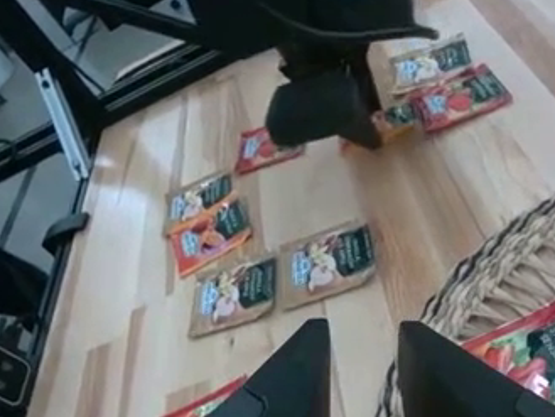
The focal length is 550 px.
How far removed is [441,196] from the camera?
41.1cm

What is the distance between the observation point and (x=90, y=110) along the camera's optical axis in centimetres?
79.3

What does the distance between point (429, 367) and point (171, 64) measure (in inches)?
30.13

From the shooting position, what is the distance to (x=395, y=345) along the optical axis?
341 millimetres

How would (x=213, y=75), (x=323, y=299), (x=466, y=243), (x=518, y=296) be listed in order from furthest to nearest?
(x=213, y=75), (x=323, y=299), (x=466, y=243), (x=518, y=296)

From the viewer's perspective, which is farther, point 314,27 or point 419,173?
point 419,173

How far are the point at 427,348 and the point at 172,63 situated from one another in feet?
2.50

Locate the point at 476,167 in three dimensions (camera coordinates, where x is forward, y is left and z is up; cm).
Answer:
(41.3, -15.3, 3.1)

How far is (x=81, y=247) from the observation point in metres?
0.60

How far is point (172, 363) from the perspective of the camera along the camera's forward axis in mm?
420

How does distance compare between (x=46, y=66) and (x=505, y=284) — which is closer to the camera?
(x=505, y=284)

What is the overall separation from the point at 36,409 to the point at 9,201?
8.993 feet

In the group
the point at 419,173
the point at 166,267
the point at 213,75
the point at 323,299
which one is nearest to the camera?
the point at 323,299

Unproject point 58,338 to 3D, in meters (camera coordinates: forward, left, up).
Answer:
(0.511, 0.201, -0.120)

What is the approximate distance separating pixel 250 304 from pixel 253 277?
0.03 meters

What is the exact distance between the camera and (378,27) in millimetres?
383

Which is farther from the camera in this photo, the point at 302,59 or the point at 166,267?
the point at 166,267

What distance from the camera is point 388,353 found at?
33.9 centimetres

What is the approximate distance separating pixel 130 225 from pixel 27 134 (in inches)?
13.65

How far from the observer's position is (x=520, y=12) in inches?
20.68

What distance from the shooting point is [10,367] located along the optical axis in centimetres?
46.5

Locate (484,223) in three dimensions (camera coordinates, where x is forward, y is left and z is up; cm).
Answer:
(37.3, -14.5, -1.1)

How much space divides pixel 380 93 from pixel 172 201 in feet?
0.78
